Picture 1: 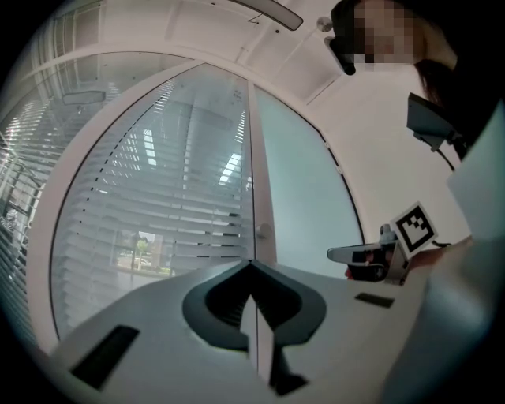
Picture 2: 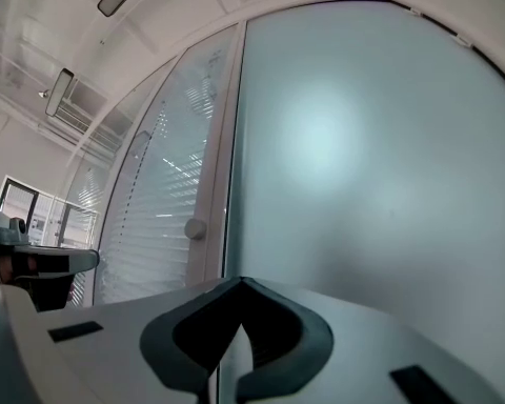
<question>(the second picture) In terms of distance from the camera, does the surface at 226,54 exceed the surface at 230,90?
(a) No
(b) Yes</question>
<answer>b</answer>
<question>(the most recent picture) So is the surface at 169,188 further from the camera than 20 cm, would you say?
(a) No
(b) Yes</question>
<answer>b</answer>
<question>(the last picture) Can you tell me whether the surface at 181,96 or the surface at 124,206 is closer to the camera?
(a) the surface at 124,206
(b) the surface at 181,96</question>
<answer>a</answer>
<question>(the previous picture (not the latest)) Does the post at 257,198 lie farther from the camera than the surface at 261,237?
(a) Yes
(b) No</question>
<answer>a</answer>
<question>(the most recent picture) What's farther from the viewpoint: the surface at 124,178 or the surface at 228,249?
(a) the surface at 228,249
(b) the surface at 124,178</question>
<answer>b</answer>
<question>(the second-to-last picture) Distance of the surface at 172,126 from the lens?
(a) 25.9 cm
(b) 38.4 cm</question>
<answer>a</answer>
